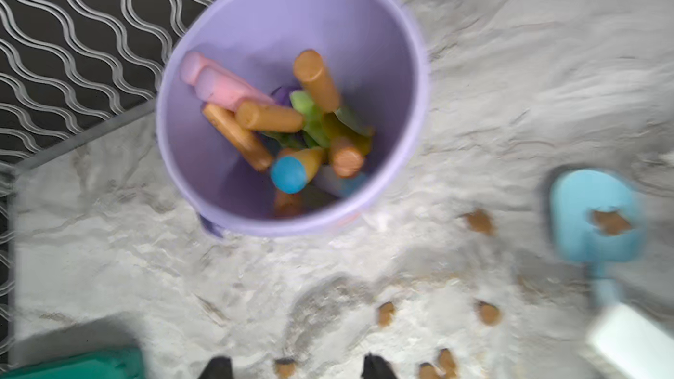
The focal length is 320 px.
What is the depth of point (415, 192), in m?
0.369
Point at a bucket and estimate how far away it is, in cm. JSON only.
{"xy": [296, 19], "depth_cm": 29.5}
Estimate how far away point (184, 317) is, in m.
0.398
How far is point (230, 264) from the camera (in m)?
0.401
